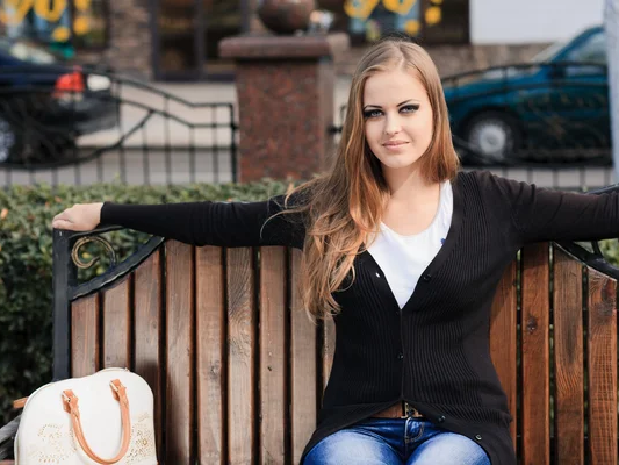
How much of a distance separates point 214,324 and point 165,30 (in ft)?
62.3

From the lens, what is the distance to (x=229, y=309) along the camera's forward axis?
362cm

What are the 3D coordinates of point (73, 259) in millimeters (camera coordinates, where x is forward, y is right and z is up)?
(3650, -687, -80)

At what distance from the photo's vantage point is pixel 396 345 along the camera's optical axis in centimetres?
321

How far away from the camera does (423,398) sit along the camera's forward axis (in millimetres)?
3187

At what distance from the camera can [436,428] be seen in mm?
3169

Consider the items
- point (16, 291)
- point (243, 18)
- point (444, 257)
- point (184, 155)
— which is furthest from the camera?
point (243, 18)

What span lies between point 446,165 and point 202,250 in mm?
776

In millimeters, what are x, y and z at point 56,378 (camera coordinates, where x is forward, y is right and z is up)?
(3676, -743, -428)

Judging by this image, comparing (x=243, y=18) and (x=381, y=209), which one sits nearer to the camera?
(x=381, y=209)

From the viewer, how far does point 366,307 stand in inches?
127

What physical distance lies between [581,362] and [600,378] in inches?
2.7

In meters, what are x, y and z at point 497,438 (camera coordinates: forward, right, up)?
(3.16, 0.48, -0.52)

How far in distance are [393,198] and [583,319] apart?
0.65 metres

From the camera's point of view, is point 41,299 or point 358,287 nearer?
point 358,287

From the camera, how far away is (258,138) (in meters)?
7.48

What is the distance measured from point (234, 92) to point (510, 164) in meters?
12.4

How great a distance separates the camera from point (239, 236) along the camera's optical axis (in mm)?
3443

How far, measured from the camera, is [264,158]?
7.48 meters

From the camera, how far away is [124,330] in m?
3.69

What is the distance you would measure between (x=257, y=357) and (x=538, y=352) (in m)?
0.81

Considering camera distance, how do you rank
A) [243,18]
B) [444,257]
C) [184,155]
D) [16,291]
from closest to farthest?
[444,257]
[16,291]
[184,155]
[243,18]
